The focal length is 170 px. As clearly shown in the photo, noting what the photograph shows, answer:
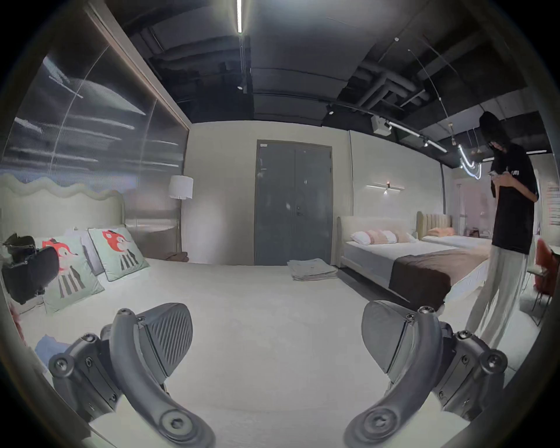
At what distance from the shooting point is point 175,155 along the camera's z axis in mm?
2314

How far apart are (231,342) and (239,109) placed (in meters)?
3.598

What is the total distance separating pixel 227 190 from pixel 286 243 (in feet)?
4.654

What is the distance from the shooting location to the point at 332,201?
9.863ft

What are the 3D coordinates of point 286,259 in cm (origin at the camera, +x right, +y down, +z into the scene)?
(12.3, 62.1, 296.1)

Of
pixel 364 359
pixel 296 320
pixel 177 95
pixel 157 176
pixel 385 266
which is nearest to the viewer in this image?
pixel 364 359

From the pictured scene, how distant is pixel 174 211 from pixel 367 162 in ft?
12.576

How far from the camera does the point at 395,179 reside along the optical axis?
312.5cm

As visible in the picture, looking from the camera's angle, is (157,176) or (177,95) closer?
(157,176)

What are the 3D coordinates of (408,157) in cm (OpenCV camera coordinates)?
(327.7, -172.5, 316.8)

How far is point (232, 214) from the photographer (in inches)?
110.76

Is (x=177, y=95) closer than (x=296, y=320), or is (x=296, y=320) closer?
(x=296, y=320)

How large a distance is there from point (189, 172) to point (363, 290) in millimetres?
3451

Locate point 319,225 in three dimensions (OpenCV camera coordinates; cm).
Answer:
(72.2, 0.7, 300.1)

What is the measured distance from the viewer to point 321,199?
2.985 meters

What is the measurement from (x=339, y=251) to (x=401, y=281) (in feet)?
5.210

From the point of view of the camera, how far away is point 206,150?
271.1cm

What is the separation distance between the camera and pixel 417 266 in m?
1.166

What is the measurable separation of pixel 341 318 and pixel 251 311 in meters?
0.378

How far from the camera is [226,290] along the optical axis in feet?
2.692

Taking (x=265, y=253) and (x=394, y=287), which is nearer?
(x=394, y=287)

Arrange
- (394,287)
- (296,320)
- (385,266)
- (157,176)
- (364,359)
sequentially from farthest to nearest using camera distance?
(157,176), (385,266), (394,287), (296,320), (364,359)

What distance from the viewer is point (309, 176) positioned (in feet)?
9.658
